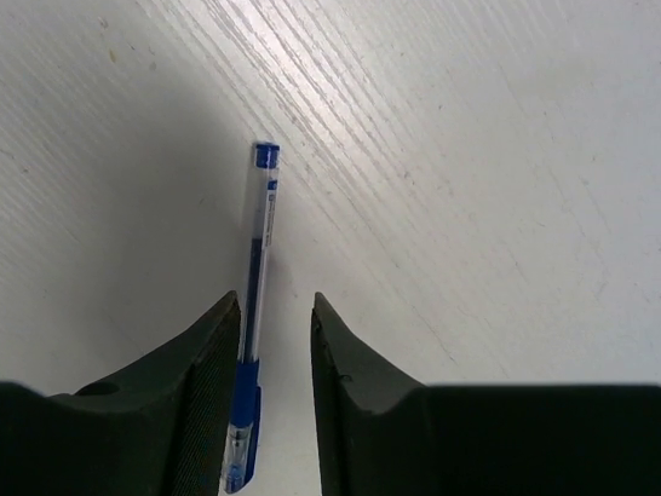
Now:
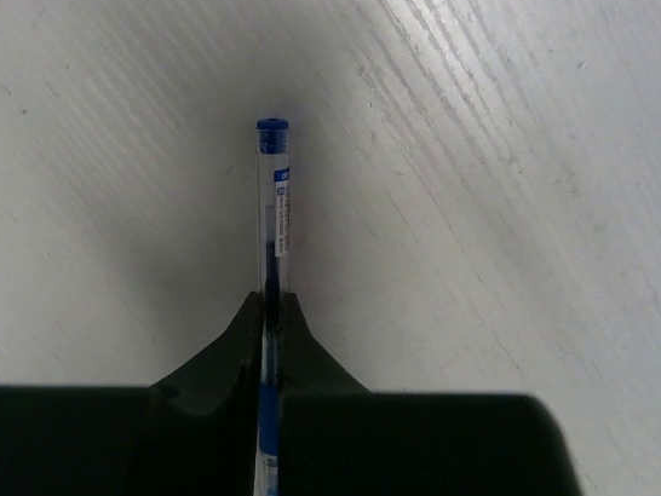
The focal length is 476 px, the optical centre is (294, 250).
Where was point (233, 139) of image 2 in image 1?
[201, 178]
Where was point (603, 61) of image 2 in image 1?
[454, 103]
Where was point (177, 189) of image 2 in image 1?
[158, 222]
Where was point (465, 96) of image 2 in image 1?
[368, 133]
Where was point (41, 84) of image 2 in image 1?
[41, 147]
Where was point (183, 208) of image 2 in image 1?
[164, 237]
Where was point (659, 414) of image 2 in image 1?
[536, 353]
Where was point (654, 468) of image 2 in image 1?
hidden
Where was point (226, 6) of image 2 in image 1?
[191, 81]
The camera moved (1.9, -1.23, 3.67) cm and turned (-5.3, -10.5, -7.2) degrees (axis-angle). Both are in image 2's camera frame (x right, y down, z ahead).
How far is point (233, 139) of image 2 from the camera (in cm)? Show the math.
Same point in image 1: (201, 178)
Lens distortion: small
Corrected for the turn = (201, 178) rotated by (5.3, 10.5, 7.2) degrees = (301, 128)
Shift in x = 301 - 233 = 68 px
Pixels from centre = 301 - 294 = 7 px
Depth = (focal length * move right - pixels from centre * move ahead) / shift = (476 * 1.9 - 7 * 3.67) / 68 = (904.4 - 25.69) / 68 = 878.71 / 68 = 12.9 cm
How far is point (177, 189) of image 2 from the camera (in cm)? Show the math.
Same point in image 1: (158, 222)
Lens distortion: small
Corrected for the turn = (158, 222) rotated by (5.3, 10.5, 7.2) degrees = (255, 168)
Shift in x = 255 - 177 = 78 px
Pixels from centre = 255 - 294 = -39 px
Depth = (focal length * move right - pixels from centre * move ahead) / shift = (476 * 1.9 - (-39) * 3.67) / 78 = (904.4 - (-143.13)) / 78 = 1047.53 / 78 = 13.4 cm
